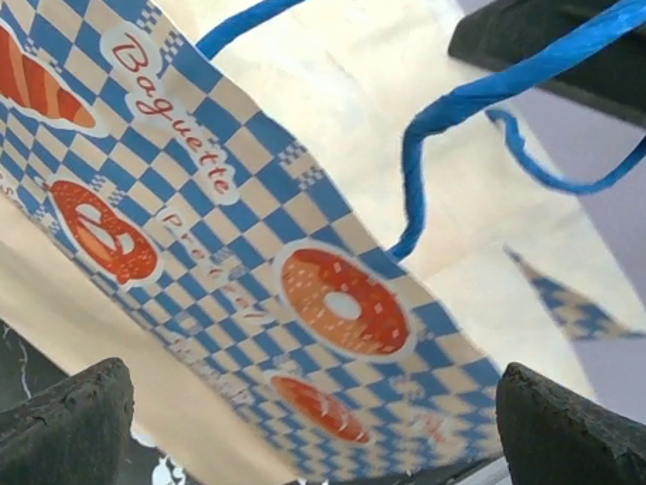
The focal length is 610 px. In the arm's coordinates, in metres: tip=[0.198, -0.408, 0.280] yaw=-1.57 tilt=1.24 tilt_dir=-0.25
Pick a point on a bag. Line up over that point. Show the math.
Bag: at (219, 277)
Where the gripper would land: (49, 435)
Offset right in the image ≈ 0.008 m
Offset up in the image ≈ 0.045 m
Image right, in the arm's axes = (cos(yaw), sin(yaw)) = (cos(-1.57), sin(-1.57)) = (0.001, -1.000)
Image up, in the arm's axes = (-sin(yaw), cos(yaw)) = (1.000, 0.001)
Move = offset right × image right + offset up × image up = 0.008 × (0.001, -1.000) + 0.045 × (1.000, 0.001) = (0.045, -0.008) m
Goal = tip + move = (0.198, -0.408) + (0.045, -0.008) = (0.243, -0.416) m
Length of the move = √(0.045² + (-0.008)²) = 0.046 m
Lined up before moving (within 0.02 m)? 0.046 ≥ 0.02, so no
